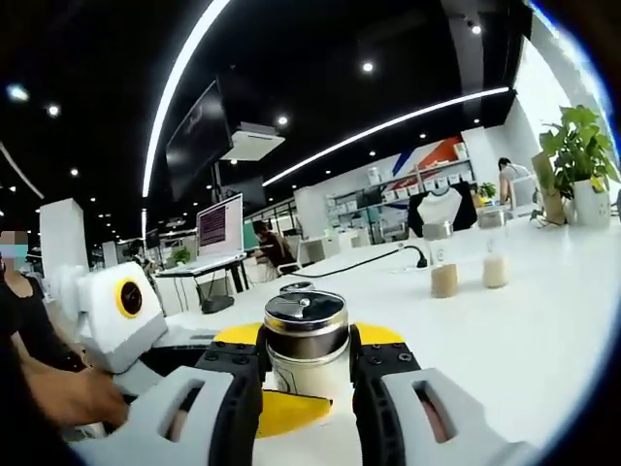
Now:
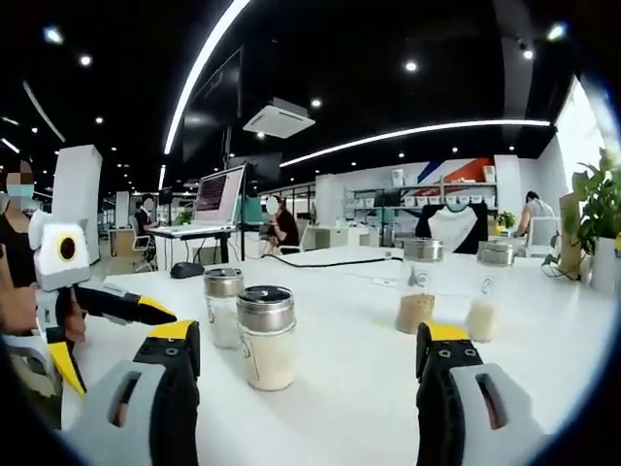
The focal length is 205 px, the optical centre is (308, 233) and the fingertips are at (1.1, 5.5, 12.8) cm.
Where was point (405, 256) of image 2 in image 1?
[425, 239]
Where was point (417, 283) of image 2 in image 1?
[438, 259]
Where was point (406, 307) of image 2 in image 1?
[437, 278]
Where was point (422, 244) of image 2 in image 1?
[436, 225]
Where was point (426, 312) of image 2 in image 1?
[453, 278]
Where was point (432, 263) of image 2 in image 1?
[447, 238]
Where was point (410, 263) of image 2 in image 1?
[431, 243]
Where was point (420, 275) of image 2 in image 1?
[439, 251]
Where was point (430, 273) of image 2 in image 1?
[446, 248]
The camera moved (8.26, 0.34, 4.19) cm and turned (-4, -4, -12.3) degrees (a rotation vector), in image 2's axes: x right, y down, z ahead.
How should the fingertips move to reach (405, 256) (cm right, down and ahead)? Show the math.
Match in image 1: (425, 239)
Lens distortion: too large to triangulate
Depth by eye: about 23.9 cm
Right of the camera: about 12.2 cm
Down from the camera: about 3.0 cm
Offset = (right, down, depth) - fingertips = (12.2, 3.0, 23.9) - (1.1, 5.5, 12.8) = (11.1, -2.5, 11.1) cm
Is that point where the fingertips would close? no
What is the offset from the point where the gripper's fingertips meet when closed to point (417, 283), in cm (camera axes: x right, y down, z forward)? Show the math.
Match in image 1: (438, 259)
Lens distortion: too large to triangulate
Depth by eye: about 21.7 cm
Right of the camera: about 13.1 cm
Down from the camera: about 6.1 cm
Offset = (right, down, depth) - fingertips = (13.1, 6.1, 21.7) - (1.1, 5.5, 12.8) = (12.0, 0.6, 8.9) cm
Is that point where the fingertips would close? no
